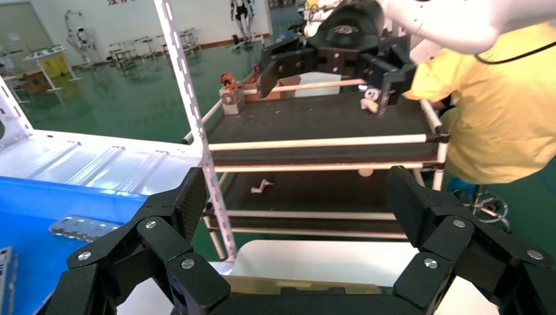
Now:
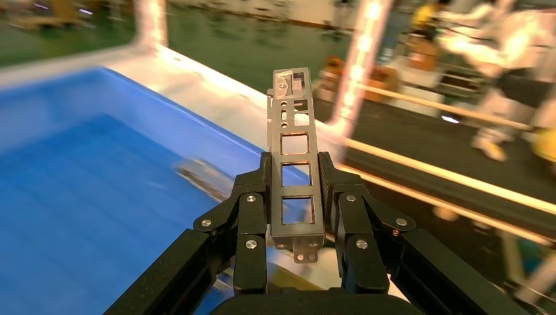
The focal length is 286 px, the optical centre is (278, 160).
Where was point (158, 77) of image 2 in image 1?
[33, 158]
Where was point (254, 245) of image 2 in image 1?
on the gripper
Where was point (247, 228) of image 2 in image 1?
on the gripper
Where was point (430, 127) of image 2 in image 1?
[325, 105]
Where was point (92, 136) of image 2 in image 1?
out of view
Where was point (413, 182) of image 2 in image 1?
[314, 158]
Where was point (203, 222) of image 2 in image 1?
on the gripper
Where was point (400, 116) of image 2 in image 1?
[300, 104]
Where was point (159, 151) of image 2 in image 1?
[33, 222]
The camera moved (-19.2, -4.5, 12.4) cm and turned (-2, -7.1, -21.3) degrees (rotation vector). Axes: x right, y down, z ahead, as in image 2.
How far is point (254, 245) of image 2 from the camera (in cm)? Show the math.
Same point in image 1: it moves with the camera, so can't triangulate
Depth ~ 9.4 cm
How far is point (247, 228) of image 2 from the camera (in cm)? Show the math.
Same point in image 1: it moves with the camera, so can't triangulate
Depth ~ 10.2 cm
